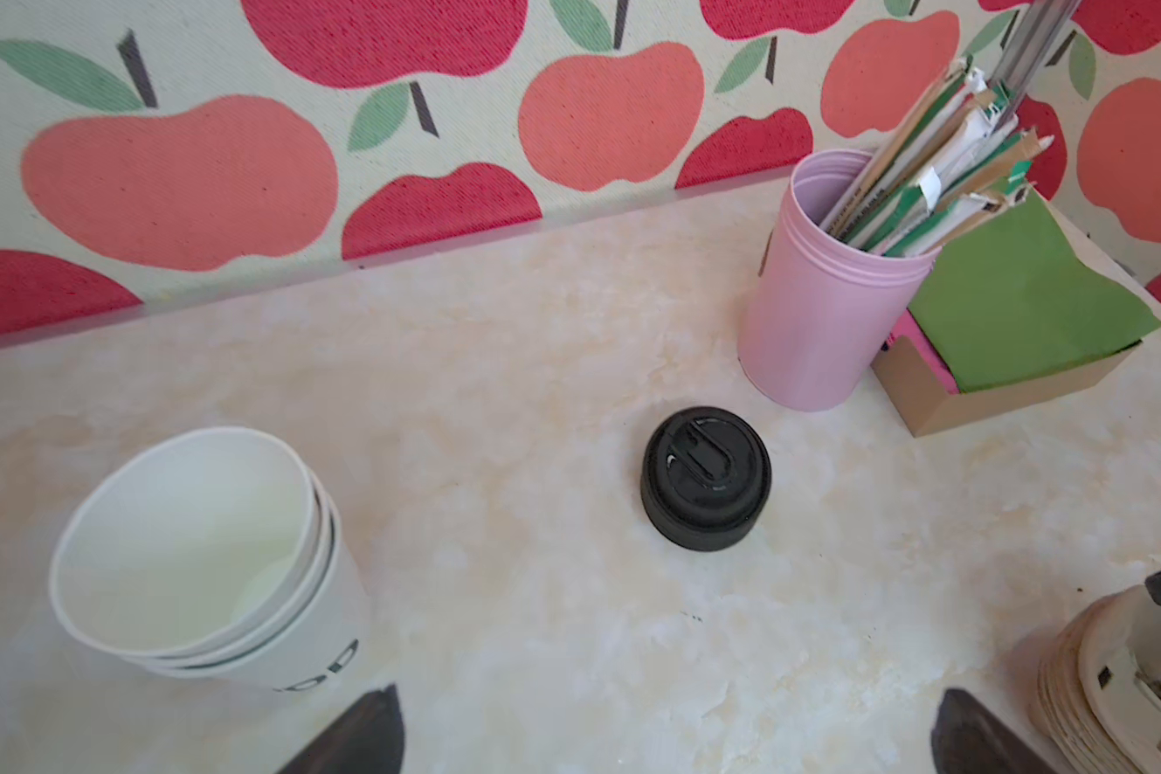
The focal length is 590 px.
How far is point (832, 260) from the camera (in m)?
0.364
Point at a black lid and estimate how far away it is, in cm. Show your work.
Position in the image: (704, 460)
Edges: (676, 542), (733, 414)
Apparent span = √((733 − 676)² + (542 − 414)²) = 140 px
Real span ≈ 9.2 cm
Distance = focal length × real span ÷ apparent span = 590 × 9.2 ÷ 140 = 38.8 cm
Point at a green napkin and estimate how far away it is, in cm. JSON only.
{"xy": [1019, 314], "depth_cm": 51.4}
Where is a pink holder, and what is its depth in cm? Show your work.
Position in the image: (832, 296)
Edges: (766, 260), (907, 305)
Apparent span = √((907 − 766)² + (305 − 260)²) = 148 px
Real span ≈ 9.8 cm
Distance = focal length × real span ÷ apparent span = 590 × 9.8 ÷ 148 = 39.1 cm
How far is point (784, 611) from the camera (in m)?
0.388
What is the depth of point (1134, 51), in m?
0.636
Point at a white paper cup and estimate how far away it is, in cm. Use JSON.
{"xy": [185, 548], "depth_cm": 26.2}
